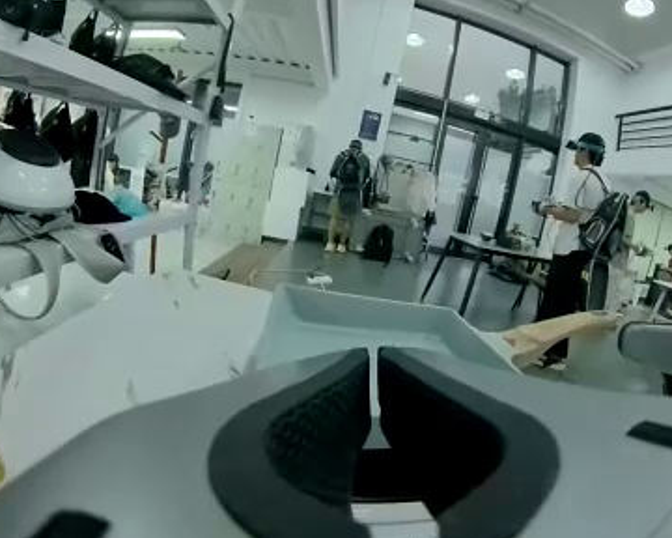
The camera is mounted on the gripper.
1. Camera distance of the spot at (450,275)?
The depth is 3.46 meters.
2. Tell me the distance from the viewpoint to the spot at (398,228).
3.74 meters from the camera.
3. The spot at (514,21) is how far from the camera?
Around 3.01 meters.
